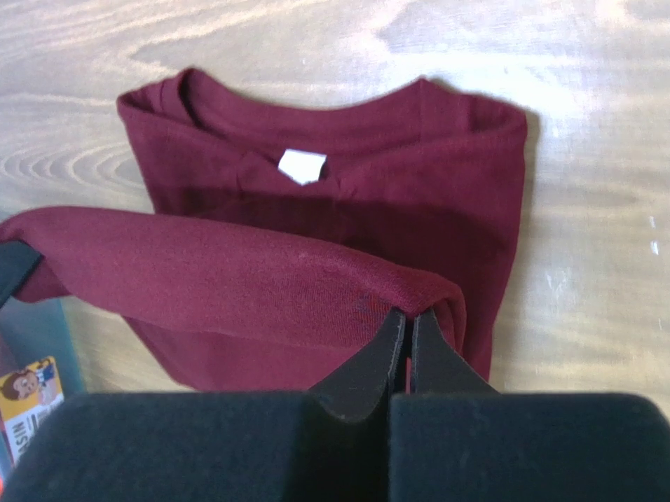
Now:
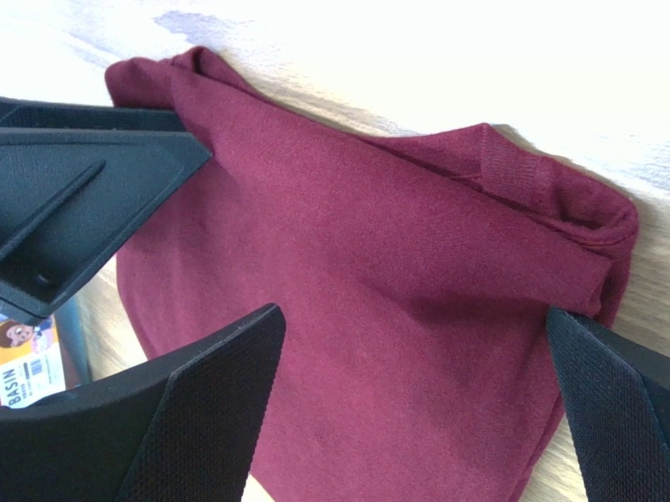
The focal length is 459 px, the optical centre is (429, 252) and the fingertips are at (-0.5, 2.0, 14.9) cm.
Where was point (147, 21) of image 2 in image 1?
[124, 60]
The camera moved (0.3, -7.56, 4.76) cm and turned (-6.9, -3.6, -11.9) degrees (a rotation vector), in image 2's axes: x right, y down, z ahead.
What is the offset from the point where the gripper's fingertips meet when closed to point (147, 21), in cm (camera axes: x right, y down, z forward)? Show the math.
Same point in image 1: (124, 60)
Lens distortion: small
Corrected for the turn = (124, 60) rotated by (6.9, 3.6, 11.9) degrees = (198, -59)
Shift in y = -59 − 21 = -80 px
Pixels from centre = -59 − 252 = -311 px
Depth = (focal length × move down − pixels from centre × move ahead) ÷ shift = (459 × (-7.56) − (-311) × 4.76) ÷ (-80) = (-3470.04 − (-1480.36)) ÷ (-80) = -1989.68 ÷ (-80) = 24.9 cm
Right of the camera ≈ -15.5 cm
Down from the camera ≈ -12.7 cm
Offset = (right, down, depth) − fingertips = (-15.5, -12.7, 24.9) − (-0.5, 2.0, 14.9) = (-15.0, -14.7, 10.0) cm
Between the fingers? no
